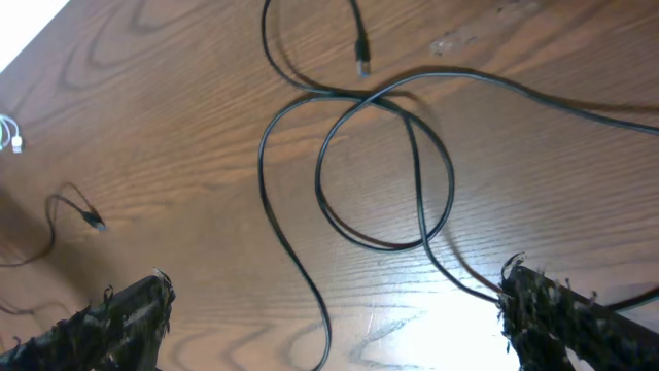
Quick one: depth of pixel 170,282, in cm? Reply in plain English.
47.7 centimetres or so.
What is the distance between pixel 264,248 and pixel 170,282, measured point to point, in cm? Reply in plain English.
Somewhere around 18.3 centimetres.
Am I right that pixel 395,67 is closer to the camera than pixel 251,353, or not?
Yes
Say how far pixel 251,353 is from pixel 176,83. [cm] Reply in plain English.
35.8 centimetres
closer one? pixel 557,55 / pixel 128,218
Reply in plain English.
I'd say pixel 557,55.
